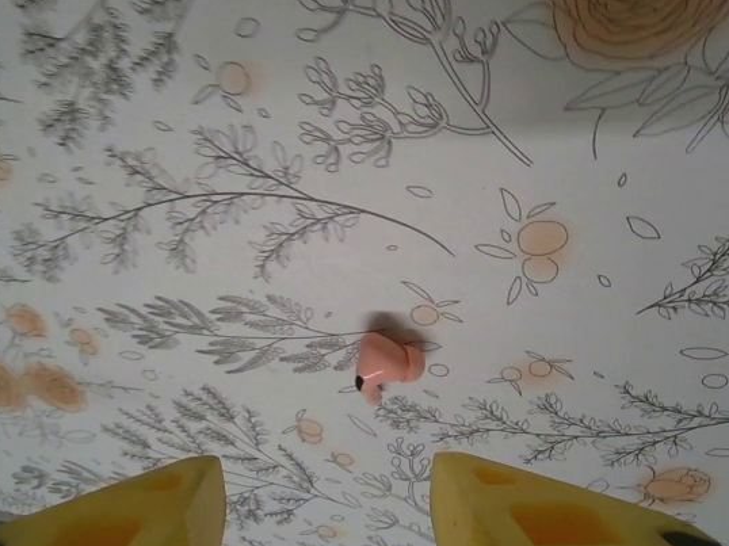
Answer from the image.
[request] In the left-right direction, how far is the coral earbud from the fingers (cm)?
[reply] 1.9 right
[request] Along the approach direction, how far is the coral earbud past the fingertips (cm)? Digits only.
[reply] 6.9
